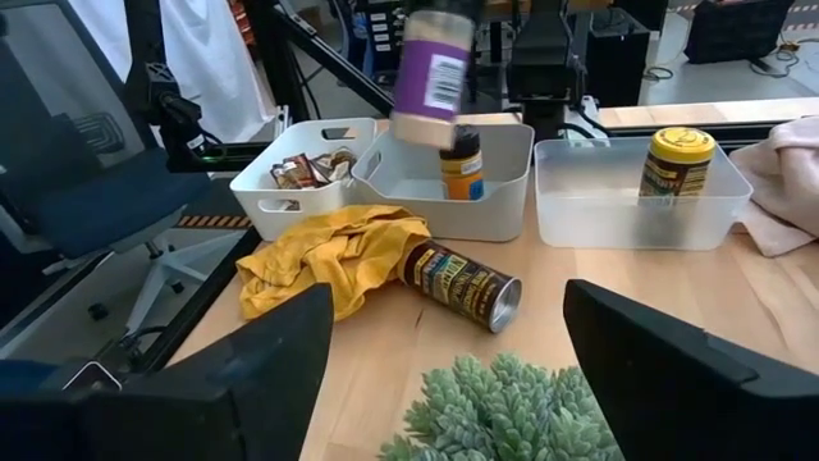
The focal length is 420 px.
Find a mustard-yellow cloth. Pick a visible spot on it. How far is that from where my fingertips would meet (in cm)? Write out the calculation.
Where the fingertips would meet: pixel (448, 301), depth ~ 10.9 cm
Mustard-yellow cloth: pixel (339, 250), depth ~ 40.6 cm
Ahead = object depth - fingertip depth = 40.6 - 10.9 = 29.7 cm
Right of the fingertips ~ -7.6 cm
Down from the fingertips ~ 0.1 cm
Distance = sqrt(ahead**2 + right**2 + down**2) = sqrt(29.7**2 + (-7.6)**2 + 0.1**2) = 30.7 cm
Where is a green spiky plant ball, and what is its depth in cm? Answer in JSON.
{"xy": [509, 411], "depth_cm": 16.5}
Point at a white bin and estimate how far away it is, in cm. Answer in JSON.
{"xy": [262, 199], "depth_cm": 48.6}
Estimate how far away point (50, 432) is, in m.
0.036
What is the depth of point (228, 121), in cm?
305.5
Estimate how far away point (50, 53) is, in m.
1.528
